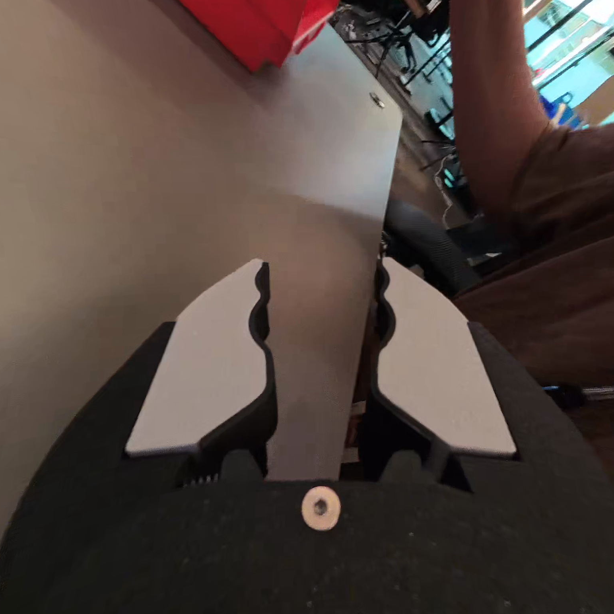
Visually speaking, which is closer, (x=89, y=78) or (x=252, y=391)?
(x=252, y=391)

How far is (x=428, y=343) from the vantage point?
84mm

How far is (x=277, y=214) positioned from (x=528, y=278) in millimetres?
239

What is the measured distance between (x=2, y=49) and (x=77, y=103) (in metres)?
0.039

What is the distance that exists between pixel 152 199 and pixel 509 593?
0.221 metres

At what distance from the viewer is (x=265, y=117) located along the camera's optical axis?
30.2 centimetres

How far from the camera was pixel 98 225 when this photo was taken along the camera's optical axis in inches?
6.80

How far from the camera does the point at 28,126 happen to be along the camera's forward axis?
16.9 cm

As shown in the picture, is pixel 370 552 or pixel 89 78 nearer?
pixel 370 552

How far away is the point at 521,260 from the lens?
333 mm

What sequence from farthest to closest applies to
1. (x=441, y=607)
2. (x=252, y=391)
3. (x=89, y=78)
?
(x=89, y=78) → (x=252, y=391) → (x=441, y=607)

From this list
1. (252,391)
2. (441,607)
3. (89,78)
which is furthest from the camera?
(89,78)

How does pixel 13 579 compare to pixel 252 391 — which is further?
pixel 252 391

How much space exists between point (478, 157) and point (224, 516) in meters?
0.444

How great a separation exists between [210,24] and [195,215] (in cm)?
21.7

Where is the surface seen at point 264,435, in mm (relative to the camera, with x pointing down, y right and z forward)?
(29, -10, 78)

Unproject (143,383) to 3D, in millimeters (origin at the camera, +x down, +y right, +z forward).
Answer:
(17, -37, 77)

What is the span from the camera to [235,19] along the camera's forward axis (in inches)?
10.87

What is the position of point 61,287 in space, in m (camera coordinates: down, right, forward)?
(-0.010, -0.112, 0.154)

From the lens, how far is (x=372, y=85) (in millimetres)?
534

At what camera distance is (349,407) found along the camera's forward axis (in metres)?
0.233

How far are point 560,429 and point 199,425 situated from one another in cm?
7.2

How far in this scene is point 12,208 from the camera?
153 millimetres
